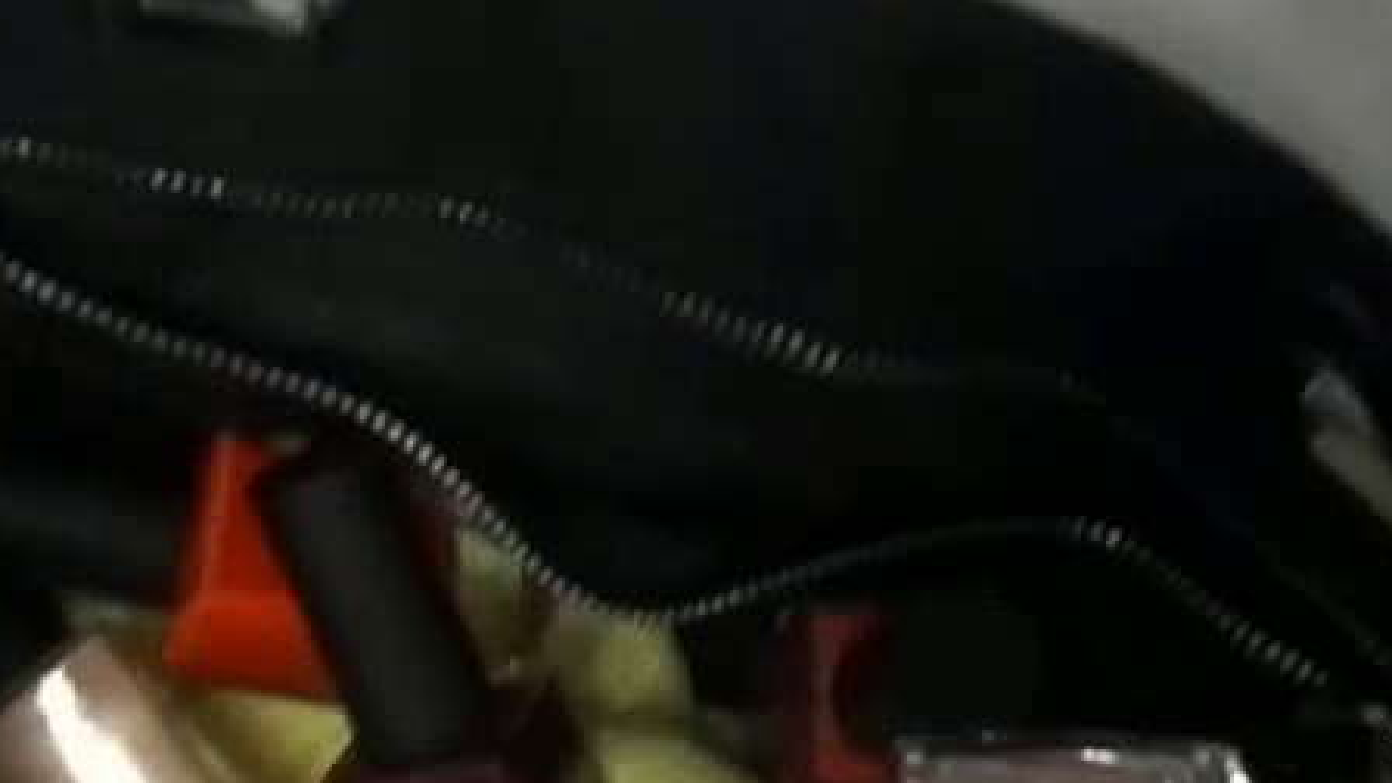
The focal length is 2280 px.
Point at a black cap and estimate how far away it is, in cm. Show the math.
Location: (334, 498)
Edge pixels: (315, 452), (440, 760)
Span in the image = √((440 - 315)² + (760 - 452)²) = 332 px
Actual span ≈ 3.8 cm
Distance = focal length × actual span / span in the image = 2280 × 3.8 / 332 = 26.1 cm
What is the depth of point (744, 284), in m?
0.25
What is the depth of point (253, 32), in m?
0.24
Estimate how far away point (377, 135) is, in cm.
24.5
